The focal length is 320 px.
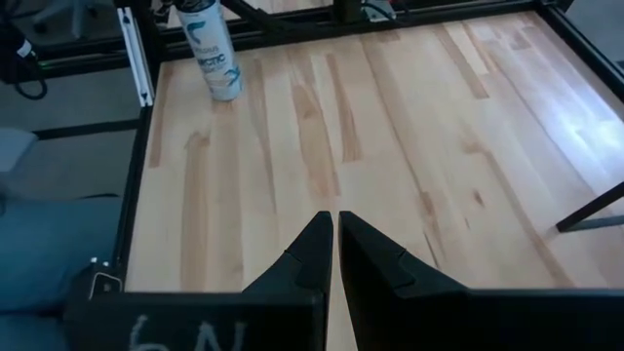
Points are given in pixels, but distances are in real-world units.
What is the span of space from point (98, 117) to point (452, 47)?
1.627 metres

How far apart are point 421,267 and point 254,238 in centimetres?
34.6

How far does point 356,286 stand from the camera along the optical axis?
0.274ft

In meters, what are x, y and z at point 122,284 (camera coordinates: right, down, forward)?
(-0.217, 0.129, 0.364)

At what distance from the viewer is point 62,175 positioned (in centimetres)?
138.2

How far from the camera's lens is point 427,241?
1.248ft

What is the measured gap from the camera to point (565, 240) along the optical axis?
371mm

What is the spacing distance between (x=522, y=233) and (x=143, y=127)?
0.554 metres

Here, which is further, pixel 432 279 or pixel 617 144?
pixel 617 144

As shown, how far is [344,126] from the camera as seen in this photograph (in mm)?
481

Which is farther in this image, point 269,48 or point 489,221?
point 269,48

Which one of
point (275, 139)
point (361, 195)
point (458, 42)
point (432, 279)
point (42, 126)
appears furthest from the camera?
point (42, 126)

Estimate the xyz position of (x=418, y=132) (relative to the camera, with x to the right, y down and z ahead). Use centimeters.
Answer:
(16.1, -6.0, 46.7)

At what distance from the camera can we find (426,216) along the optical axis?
39.6 centimetres

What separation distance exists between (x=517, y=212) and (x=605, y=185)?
0.128 meters

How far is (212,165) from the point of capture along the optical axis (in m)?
0.456

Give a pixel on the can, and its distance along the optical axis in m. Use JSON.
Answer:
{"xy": [213, 49], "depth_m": 0.442}

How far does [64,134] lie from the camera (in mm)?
1507
